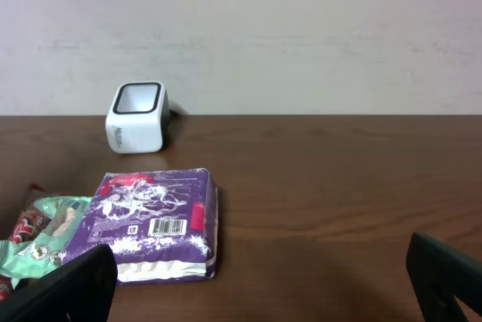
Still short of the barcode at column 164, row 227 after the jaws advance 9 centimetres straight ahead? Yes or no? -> yes
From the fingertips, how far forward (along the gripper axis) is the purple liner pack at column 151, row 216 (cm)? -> 14.7 centimetres
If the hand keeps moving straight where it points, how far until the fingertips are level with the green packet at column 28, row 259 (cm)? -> 11.6 centimetres
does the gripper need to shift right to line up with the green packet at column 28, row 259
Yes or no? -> no
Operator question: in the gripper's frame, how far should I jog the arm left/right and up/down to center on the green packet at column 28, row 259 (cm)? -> 19.6 centimetres to the left, then 11.0 centimetres down
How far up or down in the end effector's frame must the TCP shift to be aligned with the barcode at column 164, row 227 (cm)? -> 8.8 centimetres down
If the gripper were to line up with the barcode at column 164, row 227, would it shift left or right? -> left
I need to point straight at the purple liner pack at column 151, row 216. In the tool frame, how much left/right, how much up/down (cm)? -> 9.5 centimetres to the left, then 8.5 centimetres down
